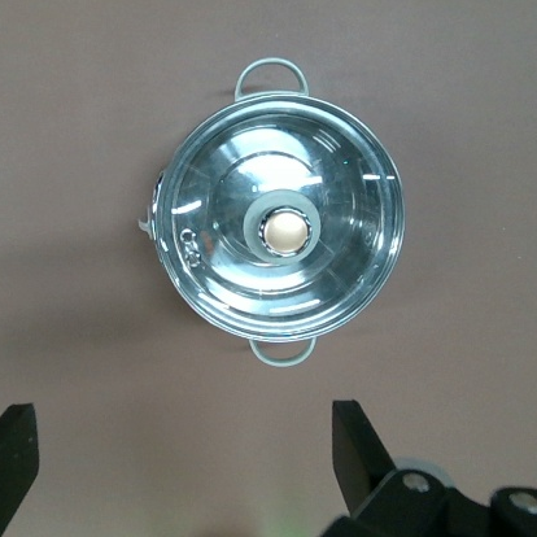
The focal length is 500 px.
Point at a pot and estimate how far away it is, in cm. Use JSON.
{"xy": [280, 230], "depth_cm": 43.8}
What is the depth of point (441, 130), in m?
0.600
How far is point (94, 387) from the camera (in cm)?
65.6
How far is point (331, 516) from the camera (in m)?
0.683
